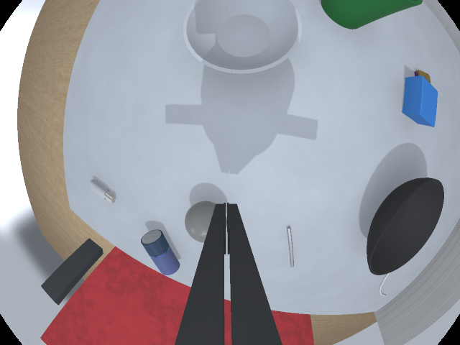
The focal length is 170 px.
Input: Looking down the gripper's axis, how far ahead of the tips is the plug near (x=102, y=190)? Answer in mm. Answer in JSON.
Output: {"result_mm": 62}
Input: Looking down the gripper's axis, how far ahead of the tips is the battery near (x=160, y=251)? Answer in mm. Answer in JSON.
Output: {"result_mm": 20}
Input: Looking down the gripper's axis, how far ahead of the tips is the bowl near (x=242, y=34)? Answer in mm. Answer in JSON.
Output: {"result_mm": 63}
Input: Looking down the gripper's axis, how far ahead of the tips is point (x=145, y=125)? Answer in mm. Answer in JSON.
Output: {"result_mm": 71}
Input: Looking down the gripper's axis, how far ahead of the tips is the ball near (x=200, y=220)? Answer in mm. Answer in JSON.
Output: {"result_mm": 10}
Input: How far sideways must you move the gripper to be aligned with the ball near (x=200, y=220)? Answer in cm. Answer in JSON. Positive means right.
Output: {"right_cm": -2}
